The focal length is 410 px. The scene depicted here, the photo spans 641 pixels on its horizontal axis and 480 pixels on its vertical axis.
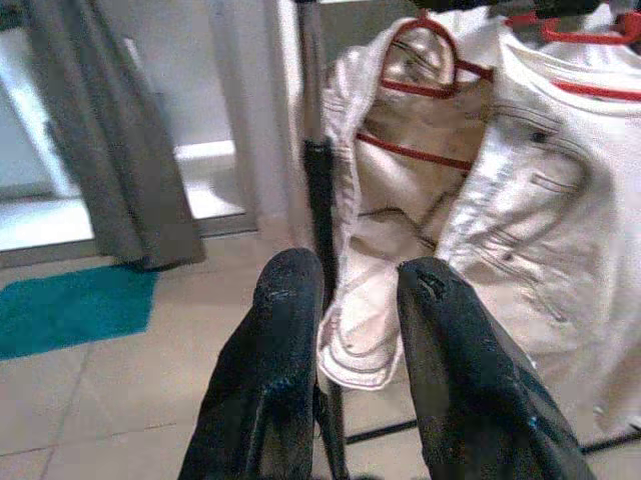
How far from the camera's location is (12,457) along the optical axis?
0.855 meters

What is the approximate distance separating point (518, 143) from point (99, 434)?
0.991 meters

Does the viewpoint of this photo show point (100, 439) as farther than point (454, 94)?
Yes

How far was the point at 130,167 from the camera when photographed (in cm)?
102.7

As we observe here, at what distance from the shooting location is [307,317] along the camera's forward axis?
7.5cm

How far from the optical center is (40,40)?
2.900ft

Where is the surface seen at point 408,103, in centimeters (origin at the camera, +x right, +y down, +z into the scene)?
(8.1, -13.5, 39.4)

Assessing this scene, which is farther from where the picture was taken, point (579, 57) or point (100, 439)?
point (100, 439)

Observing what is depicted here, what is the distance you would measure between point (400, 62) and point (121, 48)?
0.810 metres

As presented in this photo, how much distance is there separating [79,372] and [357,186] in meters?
0.958

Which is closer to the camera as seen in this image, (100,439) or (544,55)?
(544,55)

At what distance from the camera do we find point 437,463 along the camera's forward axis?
0.078 m

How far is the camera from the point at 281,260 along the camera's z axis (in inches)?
3.66

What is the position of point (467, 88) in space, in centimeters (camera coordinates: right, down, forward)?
(12.7, -13.7, 36.1)

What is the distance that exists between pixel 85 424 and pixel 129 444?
123mm

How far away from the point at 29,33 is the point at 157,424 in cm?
90.6

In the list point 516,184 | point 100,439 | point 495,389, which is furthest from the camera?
point 100,439

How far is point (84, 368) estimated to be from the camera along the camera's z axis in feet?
3.280

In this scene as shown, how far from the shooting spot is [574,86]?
0.414 metres

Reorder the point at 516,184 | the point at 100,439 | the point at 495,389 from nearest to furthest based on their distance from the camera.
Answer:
the point at 495,389 < the point at 516,184 < the point at 100,439

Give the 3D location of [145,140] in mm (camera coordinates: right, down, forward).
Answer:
(-452, -255, 1015)

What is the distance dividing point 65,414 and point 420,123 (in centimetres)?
99.6

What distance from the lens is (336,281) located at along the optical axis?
44.9 cm
